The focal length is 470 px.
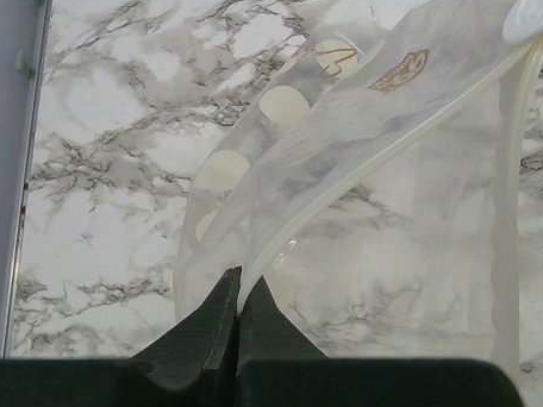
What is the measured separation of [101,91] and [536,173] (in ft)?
1.331

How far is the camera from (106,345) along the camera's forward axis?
412 mm

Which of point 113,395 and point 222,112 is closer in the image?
point 113,395

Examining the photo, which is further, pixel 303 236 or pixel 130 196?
pixel 130 196

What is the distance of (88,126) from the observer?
18.91 inches

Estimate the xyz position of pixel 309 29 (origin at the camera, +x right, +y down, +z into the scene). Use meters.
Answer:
(0.032, -0.152, 0.411)

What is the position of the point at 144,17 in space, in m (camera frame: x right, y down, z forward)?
(-0.132, -0.193, 0.487)

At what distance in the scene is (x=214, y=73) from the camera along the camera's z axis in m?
0.437

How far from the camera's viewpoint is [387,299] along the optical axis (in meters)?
0.335

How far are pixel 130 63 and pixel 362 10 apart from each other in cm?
23.6

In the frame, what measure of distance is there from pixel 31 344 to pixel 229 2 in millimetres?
381

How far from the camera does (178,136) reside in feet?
1.432

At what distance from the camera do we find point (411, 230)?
0.340m

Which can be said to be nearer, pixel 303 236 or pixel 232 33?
pixel 303 236

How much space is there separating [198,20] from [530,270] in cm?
36.3

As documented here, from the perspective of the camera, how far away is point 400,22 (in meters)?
0.374

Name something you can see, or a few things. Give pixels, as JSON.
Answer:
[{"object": "zip-top bag", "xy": [381, 168]}]

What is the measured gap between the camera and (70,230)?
457 millimetres
